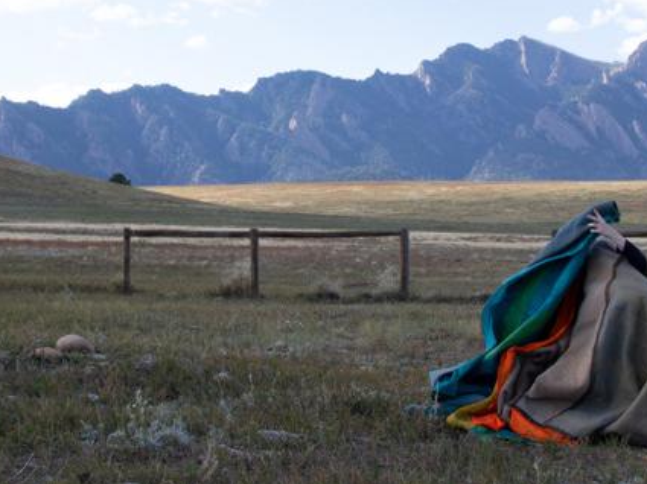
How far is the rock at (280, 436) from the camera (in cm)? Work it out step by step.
Edges: (257, 434), (304, 438)
Real size ≈ 30.4 cm
Size in the image = √((304 - 257)² + (438 - 434)²) = 47 px
Focal length ≈ 1140 px
Depth = focal length × real size / size in the image = 1140 × 30.4 / 47 = 737.4 cm
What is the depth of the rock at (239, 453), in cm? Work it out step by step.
Edges: (219, 448), (254, 457)
Real size ≈ 21.7 cm
Size in the image = √((254 - 219)² + (457 - 448)²) = 36 px
Depth = focal length × real size / size in the image = 1140 × 21.7 / 36 = 687.2 cm
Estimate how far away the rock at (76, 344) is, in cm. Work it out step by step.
Edges: (54, 346), (94, 346)
Real size ≈ 36.0 cm
Size in the image = 94 - 54 = 40 px
Depth = focal length × real size / size in the image = 1140 × 36.0 / 40 = 1026.0 cm
